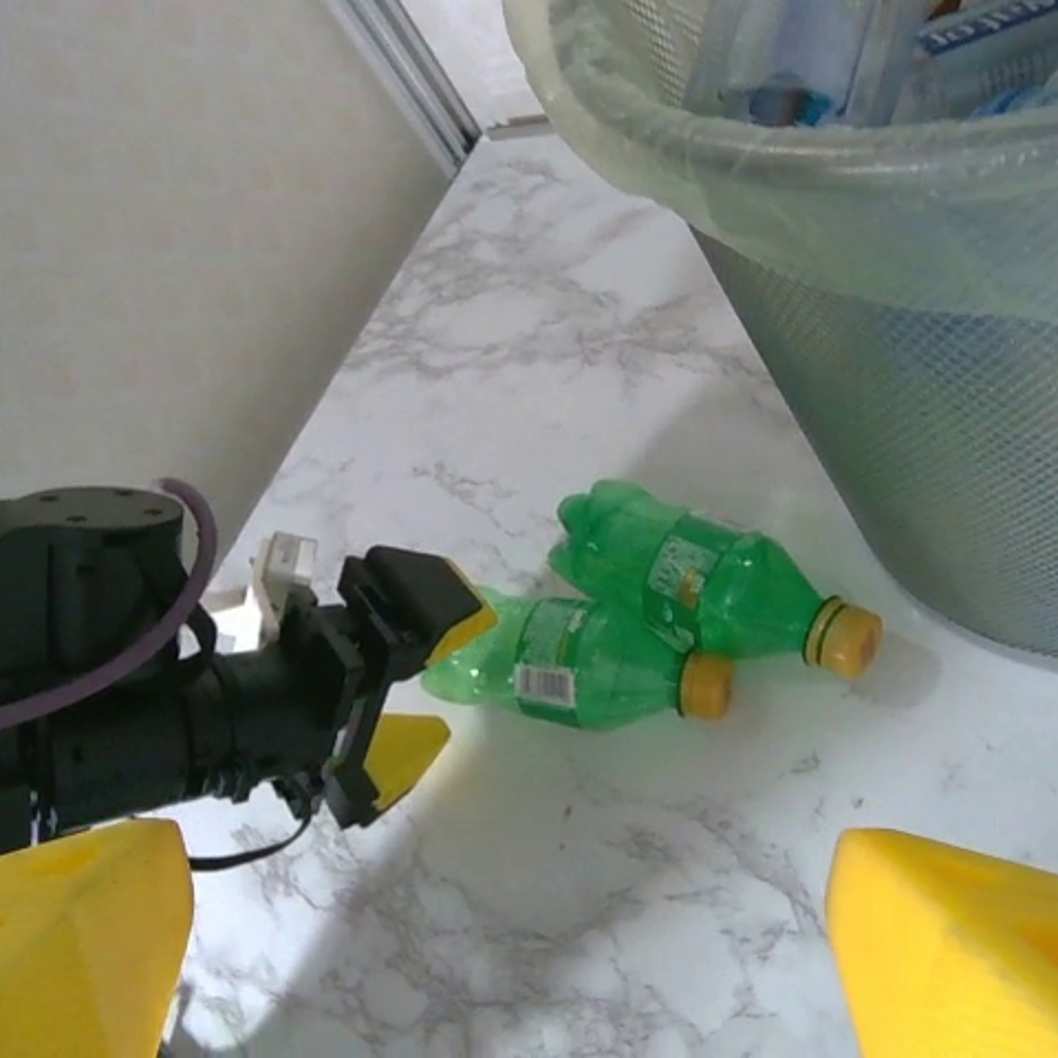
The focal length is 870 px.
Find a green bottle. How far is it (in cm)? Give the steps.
Position in the image: (717, 589)
Endpoints: (567, 531), (875, 651)
Size in pixels = sqrt((875 - 567)^2 + (651 - 531)^2) = 331 px
Physical size: about 15.3 cm
Distance = focal length * physical size / size in pixels = 870 * 15.3 / 331 = 40.2 cm
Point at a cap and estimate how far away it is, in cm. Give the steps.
Position in the image: (708, 673)
Endpoints: (702, 716), (709, 655)
Size in pixels = sqrt((709 - 702)^2 + (716 - 655)^2) = 61 px
Physical size: about 2.8 cm
Distance = focal length * physical size / size in pixels = 870 * 2.8 / 61 = 39.9 cm
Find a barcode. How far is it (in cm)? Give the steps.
Position in the image: (536, 684)
Endpoints: (514, 684), (573, 689)
Size in pixels = sqrt((573 - 514)^2 + (689 - 684)^2) = 59 px
Physical size: about 2.9 cm
Distance = focal length * physical size / size in pixels = 870 * 2.9 / 59 = 42.8 cm
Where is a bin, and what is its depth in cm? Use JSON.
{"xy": [973, 298], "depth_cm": 16.6}
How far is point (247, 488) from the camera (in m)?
0.753
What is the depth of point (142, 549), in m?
0.296
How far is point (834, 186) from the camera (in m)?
0.153
